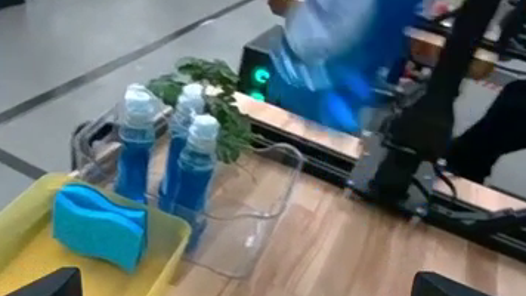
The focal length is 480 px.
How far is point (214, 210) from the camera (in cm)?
66.5
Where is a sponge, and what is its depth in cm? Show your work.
Location: (99, 228)
Edge pixels: (53, 207), (145, 245)
Span in pixels = sqrt((145 - 53)^2 + (245 - 207)^2) = 100 px
Real span: about 11.0 cm
Depth = focal length * real span / span in pixels = 480 * 11.0 / 100 = 52.8 cm
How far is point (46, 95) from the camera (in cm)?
250.1
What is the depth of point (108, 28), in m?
3.335
